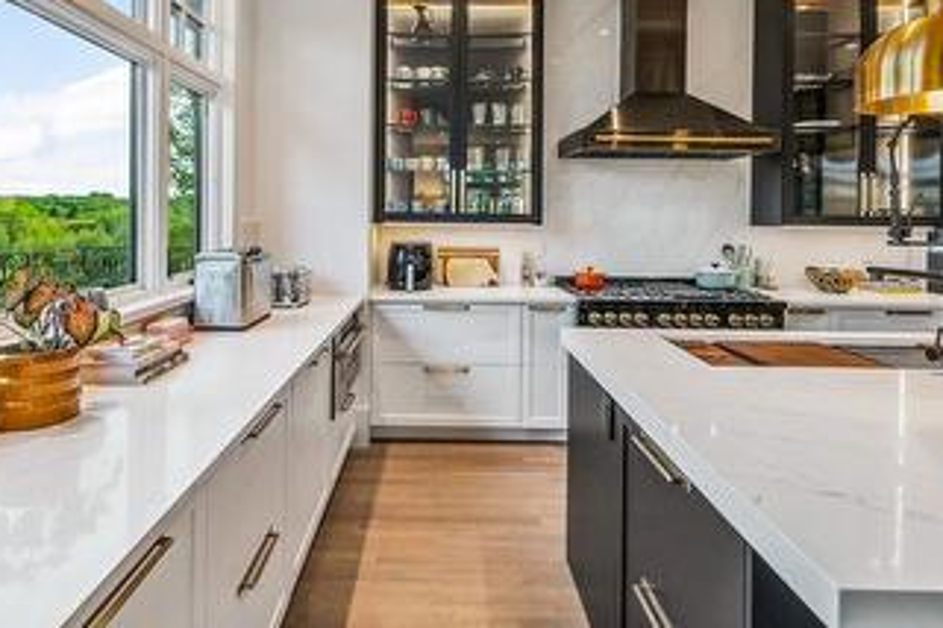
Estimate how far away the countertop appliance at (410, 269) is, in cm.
393.6
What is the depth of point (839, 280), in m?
3.977
